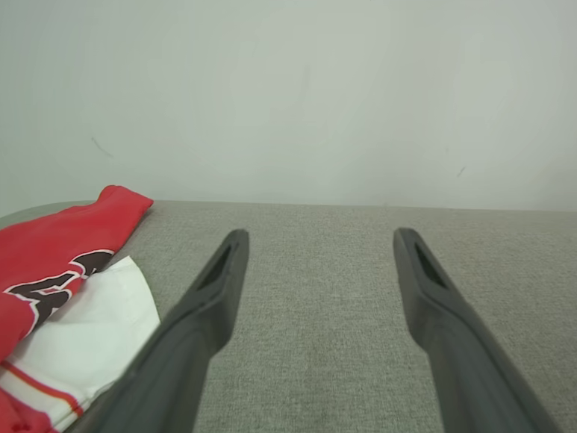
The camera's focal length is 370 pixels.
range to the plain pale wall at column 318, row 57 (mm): 489
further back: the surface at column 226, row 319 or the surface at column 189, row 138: surface at column 189, row 138
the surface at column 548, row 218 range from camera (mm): 411
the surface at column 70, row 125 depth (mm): 531
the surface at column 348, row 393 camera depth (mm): 193
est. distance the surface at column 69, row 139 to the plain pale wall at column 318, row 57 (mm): 376
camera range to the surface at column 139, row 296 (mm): 251
